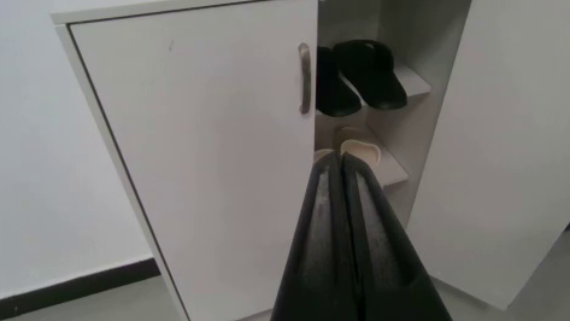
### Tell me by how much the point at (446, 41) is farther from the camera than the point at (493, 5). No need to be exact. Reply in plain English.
The depth gap between the point at (493, 5) and the farther point at (446, 41) is 0.11 m.

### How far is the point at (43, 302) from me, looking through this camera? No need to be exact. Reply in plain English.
Measured from the camera, the point at (43, 302) is 1.08 m away.

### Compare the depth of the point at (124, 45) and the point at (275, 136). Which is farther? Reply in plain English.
For the point at (124, 45) versus the point at (275, 136), the deeper object is the point at (275, 136).

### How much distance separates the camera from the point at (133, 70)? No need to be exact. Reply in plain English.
The range from the camera to the point at (133, 70) is 0.46 m.

